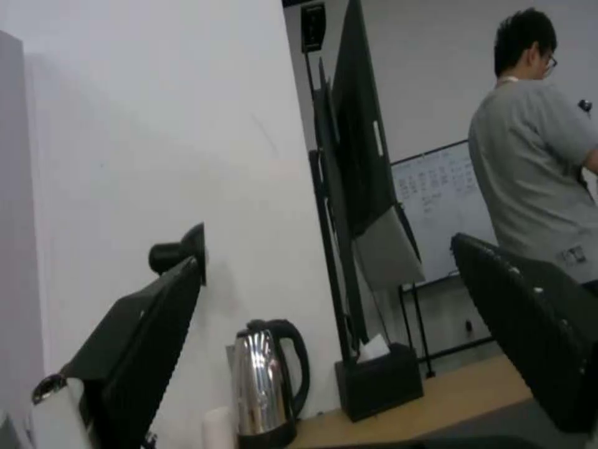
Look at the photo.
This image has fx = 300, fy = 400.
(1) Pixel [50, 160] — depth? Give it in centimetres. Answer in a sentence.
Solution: Pixel [50, 160] appears at a camera distance of 93.4 cm.
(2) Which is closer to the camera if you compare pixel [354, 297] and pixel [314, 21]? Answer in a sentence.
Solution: Between pixel [354, 297] and pixel [314, 21], the lens is nearest to pixel [354, 297].
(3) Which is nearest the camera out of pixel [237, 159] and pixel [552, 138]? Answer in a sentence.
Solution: Of pixel [237, 159] and pixel [552, 138], the camera is closer to pixel [237, 159].
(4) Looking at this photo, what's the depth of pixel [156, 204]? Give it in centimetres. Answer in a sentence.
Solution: Judging by eye, pixel [156, 204] is 92.5 cm from the camera.
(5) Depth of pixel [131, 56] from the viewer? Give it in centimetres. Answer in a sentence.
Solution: Measured from the camera, pixel [131, 56] is 97.3 cm away.
